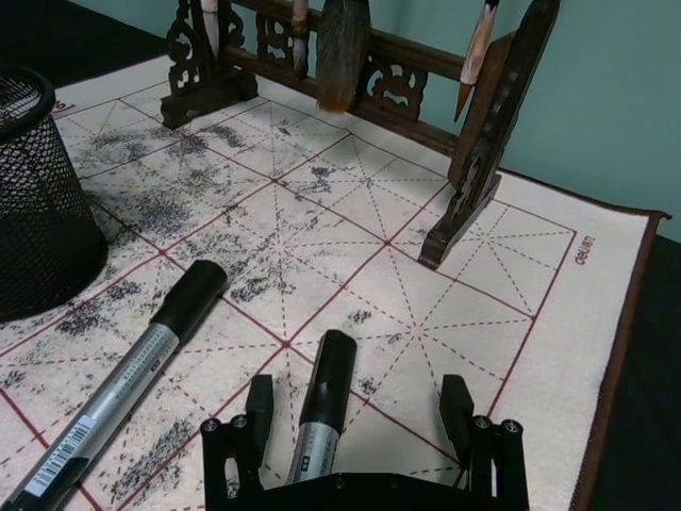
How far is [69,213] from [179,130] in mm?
169

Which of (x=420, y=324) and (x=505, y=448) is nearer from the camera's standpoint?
(x=505, y=448)

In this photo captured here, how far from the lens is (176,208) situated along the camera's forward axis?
284 mm

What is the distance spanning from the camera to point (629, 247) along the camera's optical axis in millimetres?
287

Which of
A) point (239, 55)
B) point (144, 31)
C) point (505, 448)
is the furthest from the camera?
point (144, 31)

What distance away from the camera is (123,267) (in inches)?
9.55

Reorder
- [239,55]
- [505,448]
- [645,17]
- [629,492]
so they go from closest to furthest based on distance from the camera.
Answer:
[505,448], [629,492], [645,17], [239,55]

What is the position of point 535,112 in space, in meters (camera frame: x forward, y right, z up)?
(0.323, 0.151, 0.112)

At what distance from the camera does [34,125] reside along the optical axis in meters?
0.173

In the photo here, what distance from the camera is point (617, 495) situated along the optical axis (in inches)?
6.83

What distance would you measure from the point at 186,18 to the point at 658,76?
342 millimetres

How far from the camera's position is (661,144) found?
0.288 m

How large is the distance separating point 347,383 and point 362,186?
0.560ft

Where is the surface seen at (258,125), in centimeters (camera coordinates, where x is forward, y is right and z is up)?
(37.3, -7.5, 11.7)

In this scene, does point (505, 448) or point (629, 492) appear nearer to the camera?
point (505, 448)

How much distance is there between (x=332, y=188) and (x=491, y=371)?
0.559 ft

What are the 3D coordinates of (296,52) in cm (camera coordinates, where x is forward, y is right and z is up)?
(29.1, -3.2, 14.3)

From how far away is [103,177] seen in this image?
0.985ft

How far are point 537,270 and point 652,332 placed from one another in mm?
69

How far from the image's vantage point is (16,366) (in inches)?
7.65

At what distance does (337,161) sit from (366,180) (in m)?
0.033

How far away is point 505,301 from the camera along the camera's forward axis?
24.7cm

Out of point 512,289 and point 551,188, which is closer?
point 512,289
